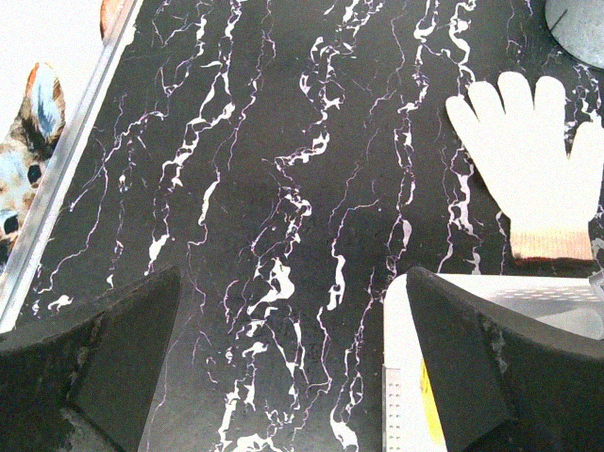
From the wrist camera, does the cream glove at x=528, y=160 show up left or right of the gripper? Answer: Right
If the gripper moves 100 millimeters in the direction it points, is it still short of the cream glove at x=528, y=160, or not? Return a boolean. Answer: True
